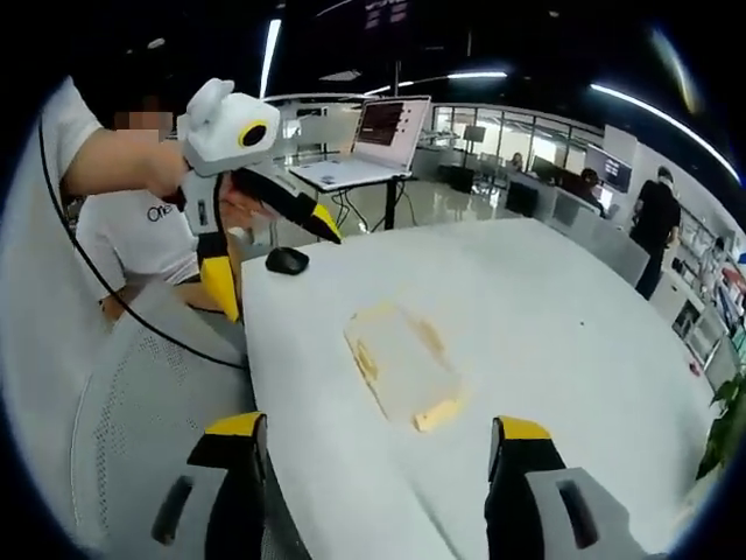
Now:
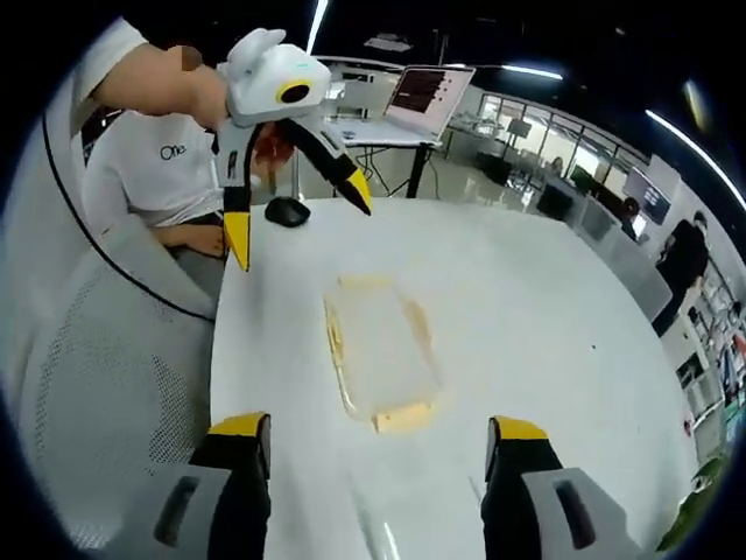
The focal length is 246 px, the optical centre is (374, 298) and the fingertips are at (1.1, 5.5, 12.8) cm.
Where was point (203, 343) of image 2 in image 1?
[243, 389]
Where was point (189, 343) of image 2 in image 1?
[231, 390]
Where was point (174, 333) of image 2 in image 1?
[216, 383]
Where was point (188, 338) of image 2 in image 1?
[229, 386]
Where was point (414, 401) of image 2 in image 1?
[442, 400]
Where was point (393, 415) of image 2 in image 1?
[429, 414]
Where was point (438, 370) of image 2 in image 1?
[456, 371]
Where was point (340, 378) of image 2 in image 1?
[377, 394]
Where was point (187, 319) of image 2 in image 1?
[224, 369]
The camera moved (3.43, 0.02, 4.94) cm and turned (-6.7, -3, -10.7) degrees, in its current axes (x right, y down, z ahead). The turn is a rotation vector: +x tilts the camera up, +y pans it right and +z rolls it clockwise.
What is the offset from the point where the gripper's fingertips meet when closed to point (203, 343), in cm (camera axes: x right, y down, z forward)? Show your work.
Same point in image 1: (243, 389)
Lens distortion: too large to triangulate
Depth: about 23.9 cm
Right of the camera: about -20.4 cm
Down from the camera: about 5.4 cm
From the fingertips = (right, down, depth) - fingertips = (-20.4, 5.4, 23.9) - (1.1, 5.5, 12.8) = (-21.5, -0.1, 11.1) cm
Would closing now pinch that exact spot? no
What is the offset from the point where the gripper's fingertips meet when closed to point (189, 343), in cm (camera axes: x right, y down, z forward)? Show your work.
Same point in image 1: (231, 390)
Lens distortion: too large to triangulate
Depth: about 21.9 cm
Right of the camera: about -21.0 cm
Down from the camera: about 5.1 cm
From the fingertips = (right, down, depth) - fingertips = (-21.0, 5.1, 21.9) - (1.1, 5.5, 12.8) = (-22.1, -0.4, 9.1) cm
Would closing now pinch that exact spot? no
